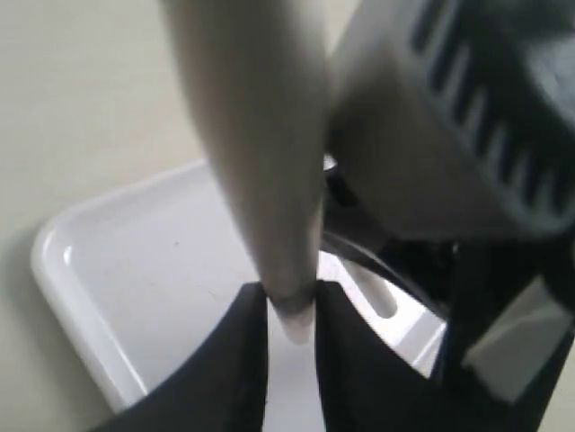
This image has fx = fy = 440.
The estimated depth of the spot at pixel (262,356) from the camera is 0.100 m.
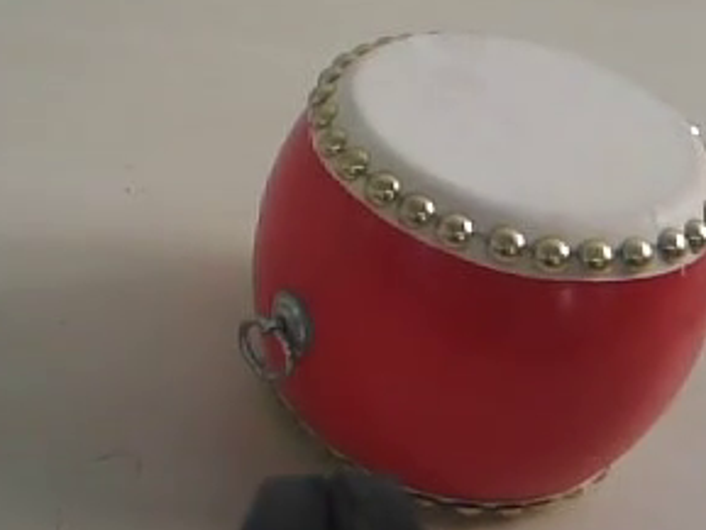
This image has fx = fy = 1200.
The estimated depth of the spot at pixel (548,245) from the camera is 0.298 m.
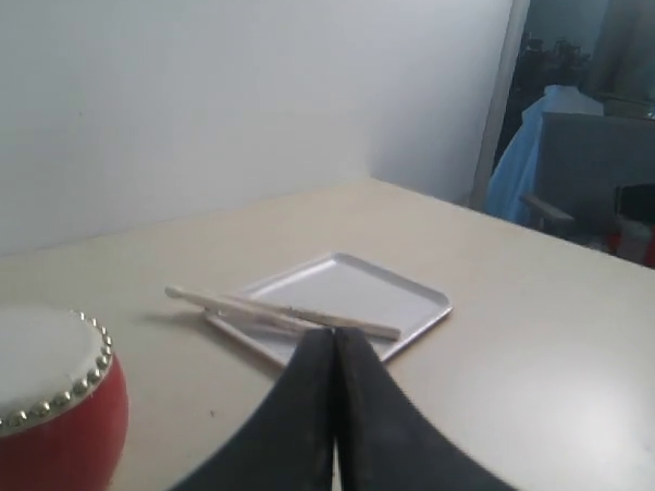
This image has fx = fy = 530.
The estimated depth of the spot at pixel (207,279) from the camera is 0.665 m.
